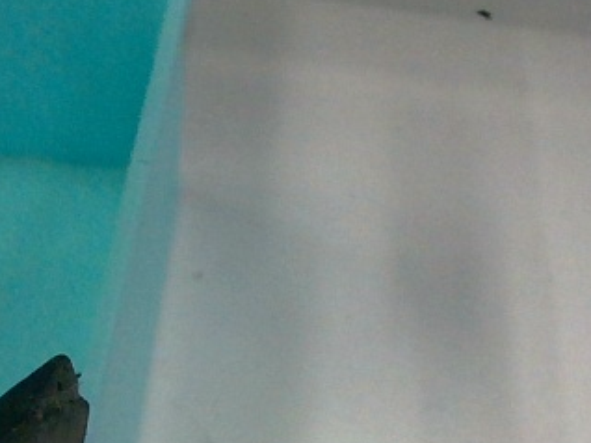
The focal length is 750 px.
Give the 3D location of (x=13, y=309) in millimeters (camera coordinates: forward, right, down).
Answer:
(235, -87, 27)

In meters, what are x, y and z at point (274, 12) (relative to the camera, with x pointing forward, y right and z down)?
(0.318, -0.009, -0.090)

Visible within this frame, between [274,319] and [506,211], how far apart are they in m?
0.10

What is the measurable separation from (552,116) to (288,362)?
0.16m

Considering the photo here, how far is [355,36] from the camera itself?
0.32 meters

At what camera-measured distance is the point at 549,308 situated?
0.25 metres

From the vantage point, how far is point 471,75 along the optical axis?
0.31m

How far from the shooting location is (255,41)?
30.8 centimetres

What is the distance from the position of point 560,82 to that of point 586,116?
19 millimetres

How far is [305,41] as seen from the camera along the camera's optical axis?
311 millimetres

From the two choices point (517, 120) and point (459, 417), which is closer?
point (459, 417)

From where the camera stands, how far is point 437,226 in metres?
0.27

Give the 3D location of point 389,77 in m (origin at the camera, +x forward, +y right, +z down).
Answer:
(0.305, 0.039, -0.060)

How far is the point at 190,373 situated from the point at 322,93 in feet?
0.41

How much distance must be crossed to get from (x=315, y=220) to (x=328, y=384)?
0.197 feet

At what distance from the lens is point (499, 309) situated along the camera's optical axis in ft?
0.83

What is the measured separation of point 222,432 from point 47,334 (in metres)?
0.06

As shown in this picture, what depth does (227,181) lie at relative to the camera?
0.879 feet

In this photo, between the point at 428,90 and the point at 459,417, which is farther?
the point at 428,90

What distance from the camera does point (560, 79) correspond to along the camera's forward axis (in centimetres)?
31.6

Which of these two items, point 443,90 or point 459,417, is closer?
point 459,417
